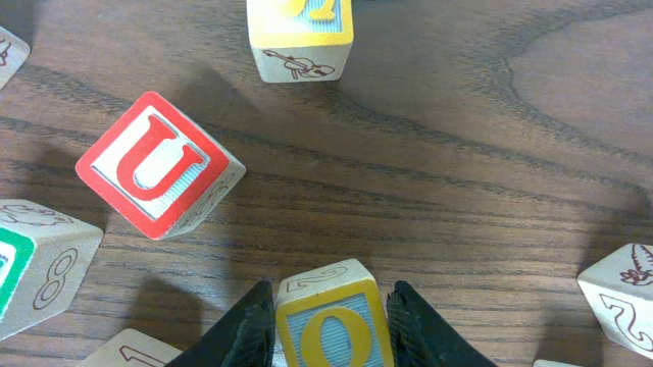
Suppose the yellow-topped cube at (332, 325) is pushed on its left side, camera view. Does it slide toward the red cube at (157, 167)? Answer: no
Assuming the lens faces south, is the red cube at (157, 167) east or west of the yellow-topped cube at (332, 325)? Answer: east
Which side edge of the image is the plain-topped cube at (48, 241) not close to, right or left? Answer: right
